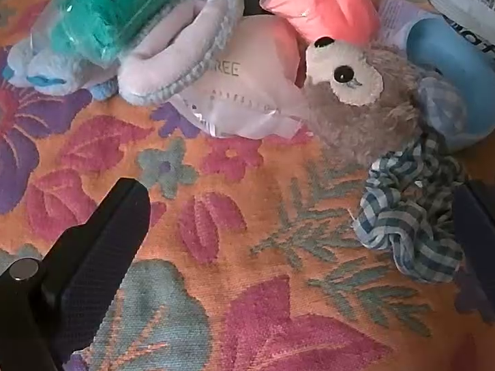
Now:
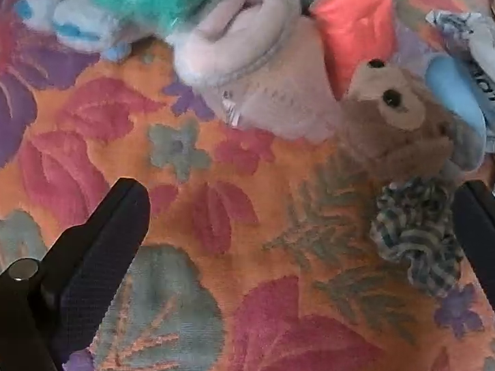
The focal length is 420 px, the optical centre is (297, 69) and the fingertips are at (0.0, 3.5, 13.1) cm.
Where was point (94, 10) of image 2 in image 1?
[56, 58]
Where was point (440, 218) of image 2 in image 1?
[436, 193]
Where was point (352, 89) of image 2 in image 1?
[308, 75]
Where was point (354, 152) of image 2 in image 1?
[321, 139]
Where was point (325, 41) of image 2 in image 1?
[287, 33]
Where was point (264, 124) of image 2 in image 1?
[232, 129]
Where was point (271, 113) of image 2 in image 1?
[233, 117]
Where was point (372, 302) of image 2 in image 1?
[374, 295]
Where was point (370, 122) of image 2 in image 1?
[327, 105]
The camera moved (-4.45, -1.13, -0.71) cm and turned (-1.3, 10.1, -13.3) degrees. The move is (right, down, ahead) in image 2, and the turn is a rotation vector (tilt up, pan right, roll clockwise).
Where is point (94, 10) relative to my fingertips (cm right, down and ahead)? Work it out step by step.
Same point in image 1: (56, 58)
Lens distortion: too large to triangulate
Depth by eye ~ 13.5 cm
Right of the camera ~ -7.2 cm
Down from the camera ~ -2.1 cm
From the fingertips = (right, down, depth) - fingertips = (-7.2, -2.1, 13.5) - (0.0, 3.5, 13.1) = (-7.2, -5.6, 0.4) cm
Is that point where the fingertips would close? no
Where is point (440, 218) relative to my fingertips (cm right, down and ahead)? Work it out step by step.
Same point in image 1: (436, 193)
Lens distortion: large, but it mostly cancels out here
Corrected for the turn = (436, 193) rotated by (1.3, -10.1, 13.3) degrees = (328, 198)
Shift in x = 328 - 440 = -112 px
Pixels from centre = 328 - 297 = 31 px
Depth = (focal length * move right - pixels from centre * move ahead) / shift = (420 * (-4.45) - 31 * (-0.71)) / (-112) = (-1869 - (-22.01)) / (-112) = -1846.99 / (-112) = 16.5 cm
Right of the camera ~ 6.1 cm
Down from the camera ~ 6.4 cm
From the fingertips = (right, down, depth) - fingertips = (6.1, 6.4, 16.5) - (0.0, 3.5, 13.1) = (6.1, 2.9, 3.4) cm
Is that point where the fingertips would close? no
